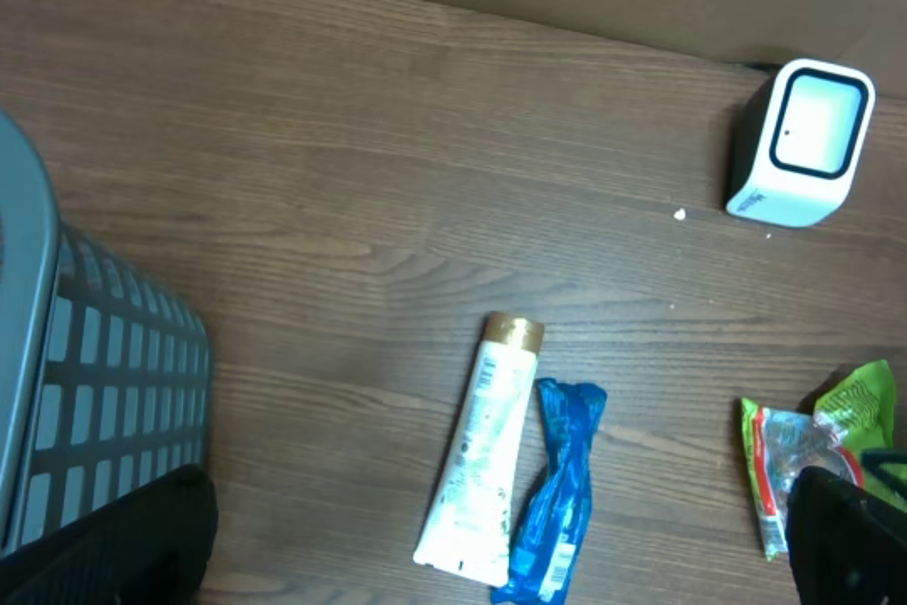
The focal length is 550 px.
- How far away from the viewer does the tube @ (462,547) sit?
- The camera's distance to the tube comes out to 0.433m.
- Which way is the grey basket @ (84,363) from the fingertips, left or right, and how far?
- To line the gripper up with the grey basket, it needs to move 0.184m left.
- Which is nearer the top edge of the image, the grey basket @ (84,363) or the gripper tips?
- The grey basket @ (84,363) is closer to the top edge than the gripper tips.
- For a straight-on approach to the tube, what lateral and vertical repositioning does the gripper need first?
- The planar move that aligns the end effector with the tube is 0.024m left and 0.292m down.
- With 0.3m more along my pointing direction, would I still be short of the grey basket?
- No.
